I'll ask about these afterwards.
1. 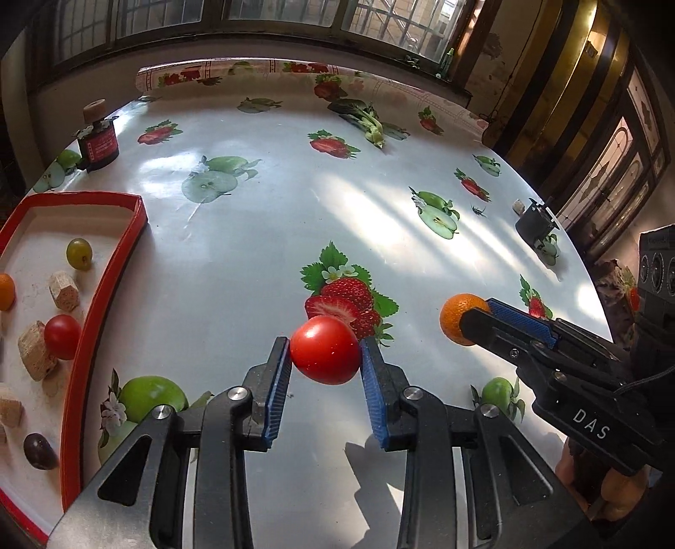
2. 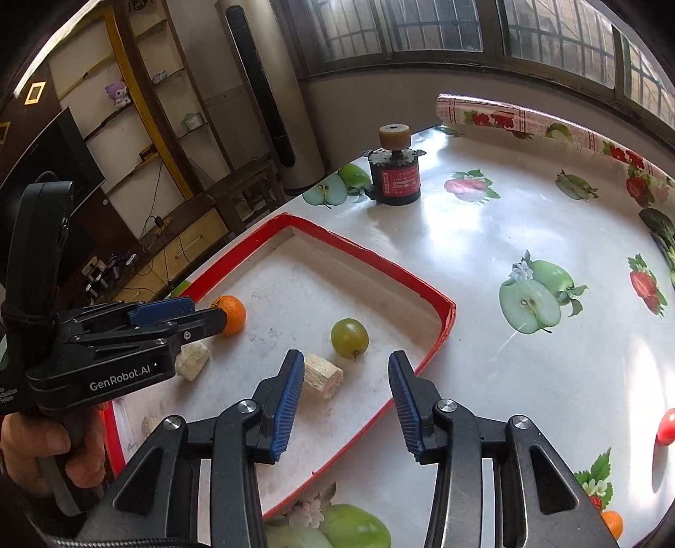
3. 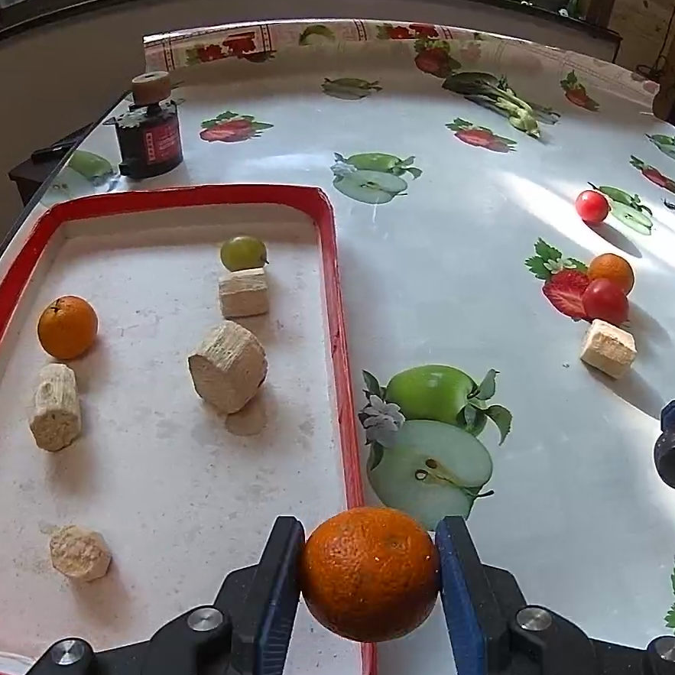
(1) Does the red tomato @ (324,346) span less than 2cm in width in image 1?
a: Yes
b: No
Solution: b
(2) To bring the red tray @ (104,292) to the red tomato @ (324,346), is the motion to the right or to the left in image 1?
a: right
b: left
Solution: a
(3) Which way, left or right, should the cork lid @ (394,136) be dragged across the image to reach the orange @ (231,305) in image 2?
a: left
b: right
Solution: a
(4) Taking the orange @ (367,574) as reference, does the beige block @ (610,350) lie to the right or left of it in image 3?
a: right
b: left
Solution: a
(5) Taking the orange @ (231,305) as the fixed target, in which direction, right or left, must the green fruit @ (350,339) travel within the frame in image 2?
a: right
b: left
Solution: b
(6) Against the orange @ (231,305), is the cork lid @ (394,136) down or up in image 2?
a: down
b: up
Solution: b
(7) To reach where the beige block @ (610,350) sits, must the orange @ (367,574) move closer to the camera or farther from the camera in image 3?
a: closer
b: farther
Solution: b
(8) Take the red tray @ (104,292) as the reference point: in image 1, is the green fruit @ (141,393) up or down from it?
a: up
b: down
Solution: b
